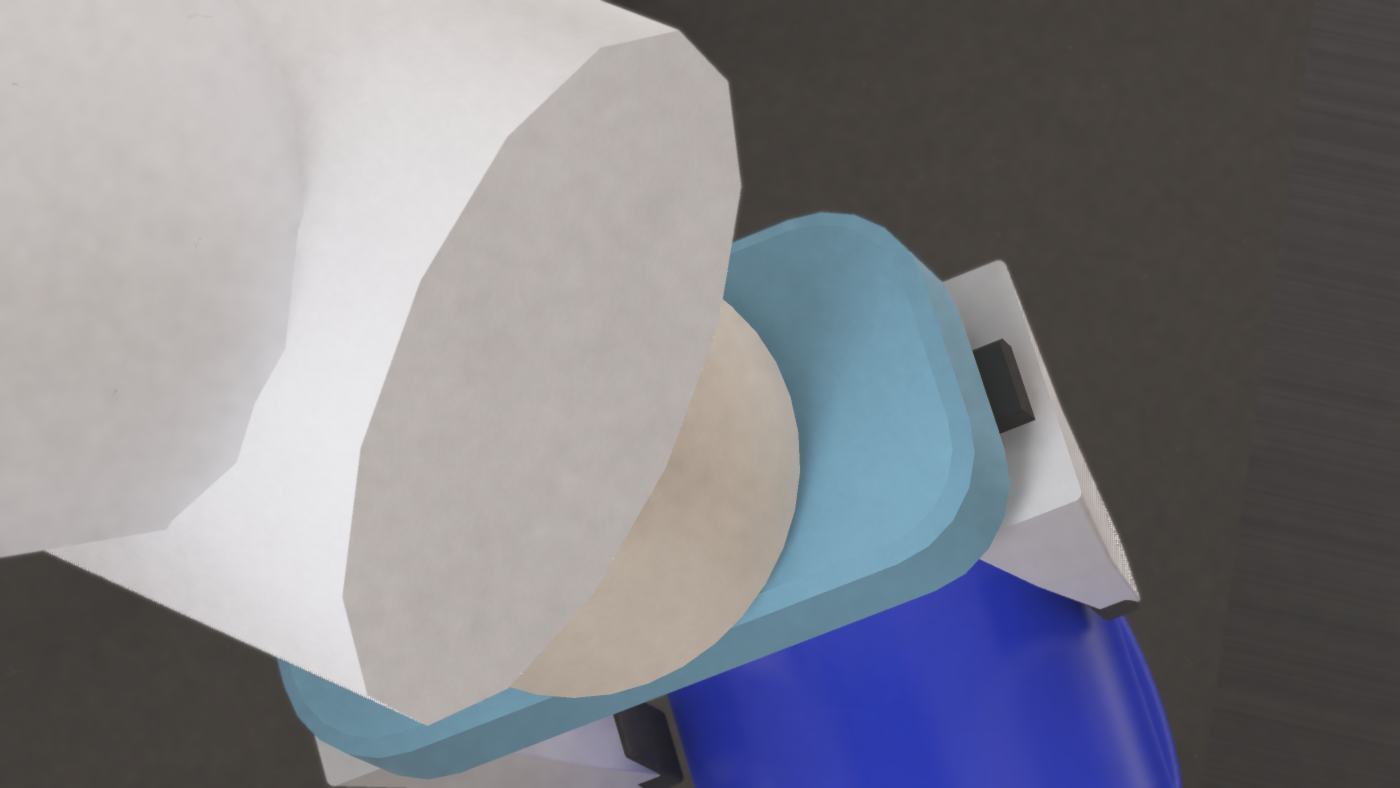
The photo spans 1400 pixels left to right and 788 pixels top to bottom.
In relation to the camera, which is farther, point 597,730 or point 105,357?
point 597,730

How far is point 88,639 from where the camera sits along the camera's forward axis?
2.317 m

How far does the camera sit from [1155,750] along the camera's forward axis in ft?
2.617

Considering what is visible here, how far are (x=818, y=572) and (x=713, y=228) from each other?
0.107m

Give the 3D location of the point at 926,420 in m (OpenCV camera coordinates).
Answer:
(0.032, 0.004, 0.661)

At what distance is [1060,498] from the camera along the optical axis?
2.242ft

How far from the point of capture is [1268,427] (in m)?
1.994

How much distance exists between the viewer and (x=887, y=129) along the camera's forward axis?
8.723 feet

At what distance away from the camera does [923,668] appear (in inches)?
30.60

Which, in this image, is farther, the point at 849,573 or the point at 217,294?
the point at 849,573

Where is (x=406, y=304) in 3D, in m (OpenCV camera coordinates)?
(-0.032, -0.010, 0.500)

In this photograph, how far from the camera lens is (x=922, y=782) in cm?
77.1

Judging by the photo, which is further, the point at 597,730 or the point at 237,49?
the point at 597,730

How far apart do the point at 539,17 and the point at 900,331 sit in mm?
153

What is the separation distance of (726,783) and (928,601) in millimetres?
48

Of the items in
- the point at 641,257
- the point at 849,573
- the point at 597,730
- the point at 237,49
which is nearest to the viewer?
the point at 237,49

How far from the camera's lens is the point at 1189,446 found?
245.6 centimetres

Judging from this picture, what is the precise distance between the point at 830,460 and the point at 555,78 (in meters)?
0.161

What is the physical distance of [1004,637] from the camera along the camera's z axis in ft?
2.566

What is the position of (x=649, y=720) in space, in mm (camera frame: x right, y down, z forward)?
(-9, 57, 808)

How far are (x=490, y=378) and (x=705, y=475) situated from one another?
0.348 ft

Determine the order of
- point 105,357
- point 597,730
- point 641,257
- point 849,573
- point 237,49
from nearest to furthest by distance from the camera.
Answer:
point 105,357
point 237,49
point 641,257
point 849,573
point 597,730

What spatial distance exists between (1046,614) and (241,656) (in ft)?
5.094
